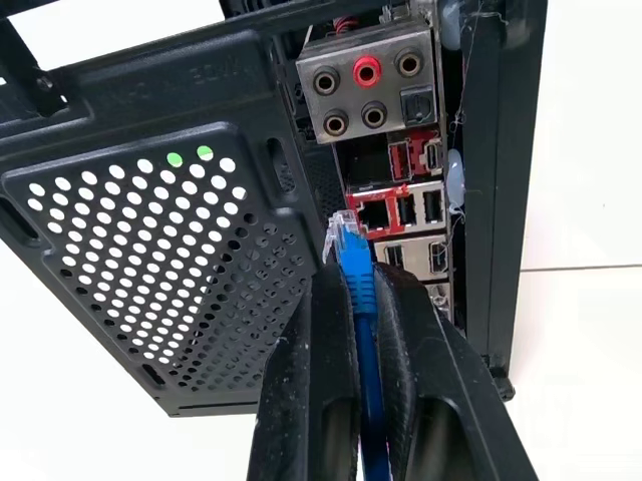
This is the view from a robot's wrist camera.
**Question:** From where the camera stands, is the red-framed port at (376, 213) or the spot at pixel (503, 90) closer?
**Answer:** the spot at pixel (503, 90)

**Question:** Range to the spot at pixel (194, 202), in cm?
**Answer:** 14 centimeters

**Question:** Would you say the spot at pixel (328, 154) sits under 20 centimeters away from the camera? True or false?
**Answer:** true

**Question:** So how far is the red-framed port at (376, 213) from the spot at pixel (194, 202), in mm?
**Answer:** 63 millimeters

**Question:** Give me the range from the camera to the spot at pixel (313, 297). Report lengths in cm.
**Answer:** 8 centimeters

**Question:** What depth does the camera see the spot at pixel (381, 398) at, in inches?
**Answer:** 3 inches

